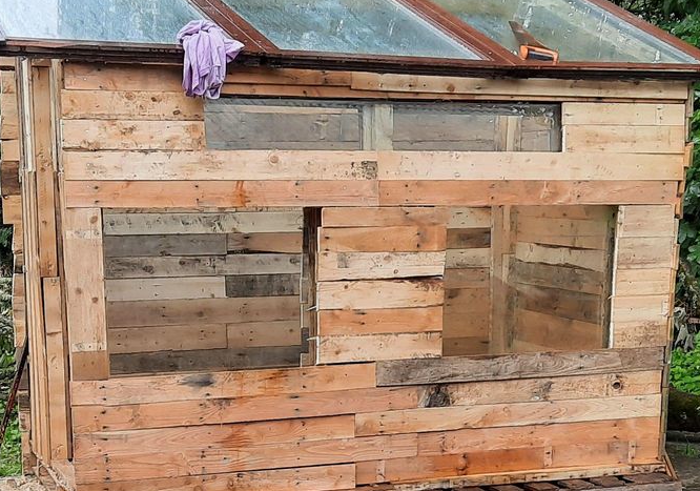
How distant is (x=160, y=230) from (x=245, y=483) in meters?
3.19

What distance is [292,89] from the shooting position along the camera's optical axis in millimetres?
5018

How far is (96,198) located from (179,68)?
0.78 meters

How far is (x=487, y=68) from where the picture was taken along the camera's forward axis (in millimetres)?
5176

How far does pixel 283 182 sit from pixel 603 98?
6.61ft

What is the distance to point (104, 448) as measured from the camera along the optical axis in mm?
4828

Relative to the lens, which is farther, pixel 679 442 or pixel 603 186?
pixel 679 442

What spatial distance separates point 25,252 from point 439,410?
3.03 m

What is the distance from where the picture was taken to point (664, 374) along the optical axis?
5.92m

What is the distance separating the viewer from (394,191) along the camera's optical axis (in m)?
5.27

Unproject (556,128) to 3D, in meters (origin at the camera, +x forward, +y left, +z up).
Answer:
(5.61, -1.23, 0.70)

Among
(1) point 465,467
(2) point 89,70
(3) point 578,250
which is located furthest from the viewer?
(3) point 578,250

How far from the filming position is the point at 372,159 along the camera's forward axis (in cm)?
520

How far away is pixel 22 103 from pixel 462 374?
3354 millimetres

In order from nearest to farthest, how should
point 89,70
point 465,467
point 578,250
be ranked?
point 89,70, point 465,467, point 578,250

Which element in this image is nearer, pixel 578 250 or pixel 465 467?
pixel 465 467

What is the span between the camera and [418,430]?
214 inches

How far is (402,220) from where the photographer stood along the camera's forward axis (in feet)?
17.4

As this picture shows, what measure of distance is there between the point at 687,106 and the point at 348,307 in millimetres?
2459

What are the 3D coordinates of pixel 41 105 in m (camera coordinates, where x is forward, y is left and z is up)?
(5.57, 1.84, 0.84)

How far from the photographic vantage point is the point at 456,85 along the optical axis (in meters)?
5.32

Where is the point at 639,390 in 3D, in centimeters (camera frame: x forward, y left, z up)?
(588, -180, -90)

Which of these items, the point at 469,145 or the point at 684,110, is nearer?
the point at 684,110
